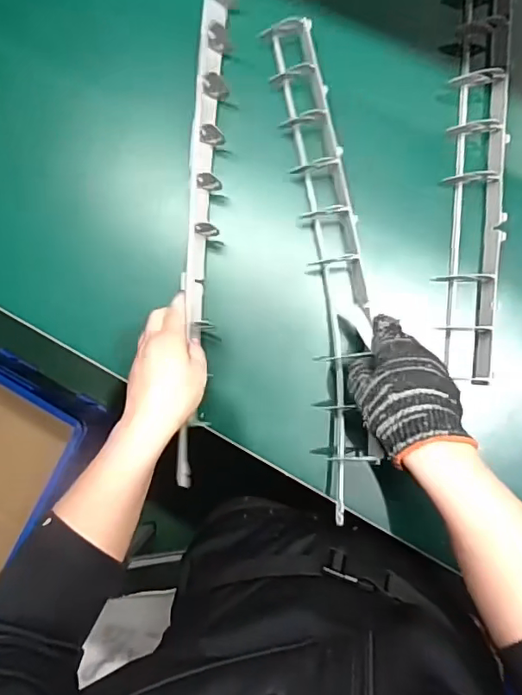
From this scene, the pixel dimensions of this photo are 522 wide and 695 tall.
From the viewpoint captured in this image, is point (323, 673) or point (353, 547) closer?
point (323, 673)

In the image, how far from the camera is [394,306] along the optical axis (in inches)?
24.03

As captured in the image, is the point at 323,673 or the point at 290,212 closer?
the point at 323,673

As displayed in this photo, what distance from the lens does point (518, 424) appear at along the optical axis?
20.38 inches

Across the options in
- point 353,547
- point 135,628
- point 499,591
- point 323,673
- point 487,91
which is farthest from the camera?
point 135,628

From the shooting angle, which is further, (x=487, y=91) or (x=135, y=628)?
(x=135, y=628)

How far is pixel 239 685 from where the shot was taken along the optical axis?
0.247 meters

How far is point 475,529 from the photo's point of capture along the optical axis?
37.8cm

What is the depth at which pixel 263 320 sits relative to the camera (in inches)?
21.39

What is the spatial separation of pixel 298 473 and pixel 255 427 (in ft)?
0.199

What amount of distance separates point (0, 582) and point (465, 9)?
642 mm

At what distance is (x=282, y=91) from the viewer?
21.28 inches

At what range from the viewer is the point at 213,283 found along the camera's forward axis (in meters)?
0.534

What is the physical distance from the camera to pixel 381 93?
0.549 metres

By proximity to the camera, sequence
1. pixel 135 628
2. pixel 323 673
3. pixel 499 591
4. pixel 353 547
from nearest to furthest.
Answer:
pixel 323 673 < pixel 499 591 < pixel 353 547 < pixel 135 628

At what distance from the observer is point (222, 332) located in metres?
0.534

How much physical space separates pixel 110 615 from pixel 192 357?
0.442m

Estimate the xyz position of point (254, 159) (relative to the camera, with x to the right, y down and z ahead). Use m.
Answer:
(-0.009, -0.193, 0.547)

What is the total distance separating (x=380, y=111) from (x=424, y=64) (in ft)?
0.182

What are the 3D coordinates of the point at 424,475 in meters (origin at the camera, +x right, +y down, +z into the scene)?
(0.119, 0.095, 0.406)

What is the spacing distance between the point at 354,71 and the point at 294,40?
6.8 cm

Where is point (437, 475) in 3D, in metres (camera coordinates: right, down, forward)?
(0.128, 0.095, 0.405)

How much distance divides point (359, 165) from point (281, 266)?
0.483 ft
